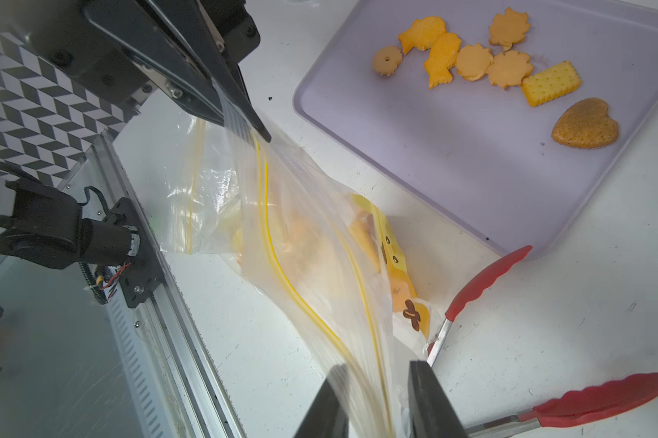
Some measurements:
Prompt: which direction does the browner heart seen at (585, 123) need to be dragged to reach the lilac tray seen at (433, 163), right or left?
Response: Left

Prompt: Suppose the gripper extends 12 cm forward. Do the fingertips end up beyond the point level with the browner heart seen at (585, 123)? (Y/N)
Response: N

